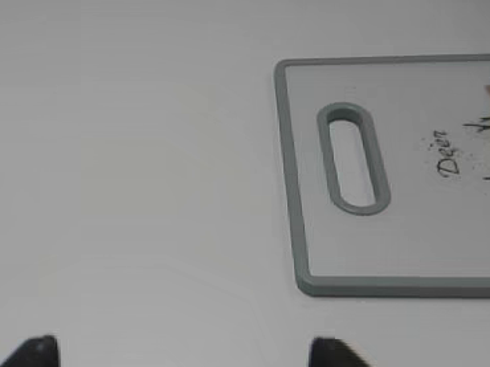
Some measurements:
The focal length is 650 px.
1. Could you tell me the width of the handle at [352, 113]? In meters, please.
Approximately 0.040 m.
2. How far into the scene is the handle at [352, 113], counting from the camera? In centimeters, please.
Approximately 49.7 cm.
